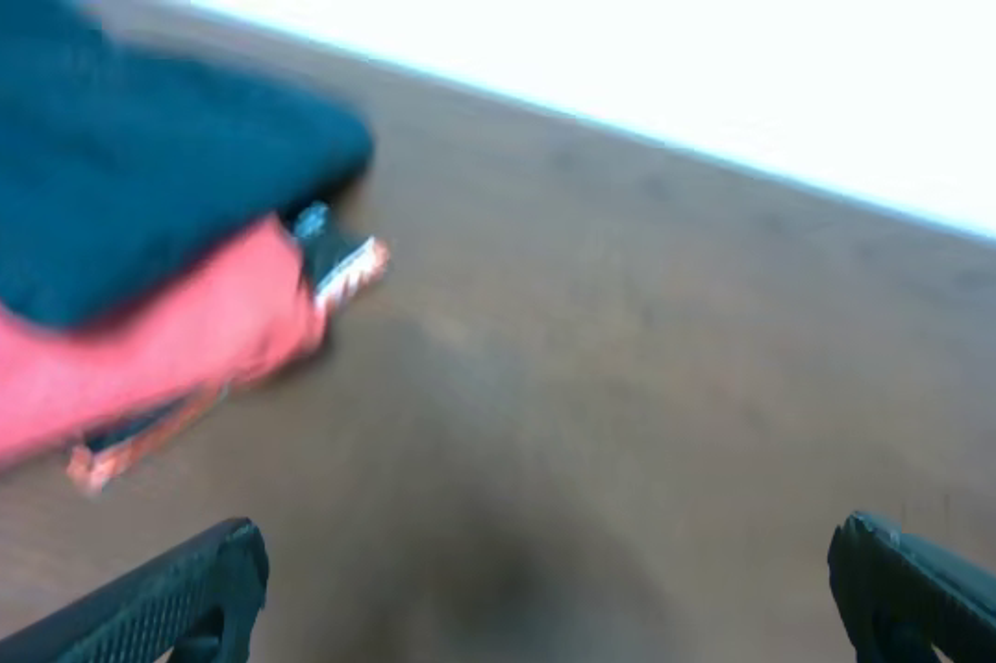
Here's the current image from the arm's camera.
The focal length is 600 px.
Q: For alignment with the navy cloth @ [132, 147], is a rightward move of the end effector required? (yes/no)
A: no
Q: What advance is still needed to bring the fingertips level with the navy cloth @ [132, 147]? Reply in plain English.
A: The approach-axis offset between the TCP and the navy cloth @ [132, 147] is 19.3 centimeters.
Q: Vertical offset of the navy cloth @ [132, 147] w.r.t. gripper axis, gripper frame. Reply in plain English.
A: Measured in the wrist cam image, the navy cloth @ [132, 147]'s vertical distance from the end effector's aim line is 3.2 centimeters up.
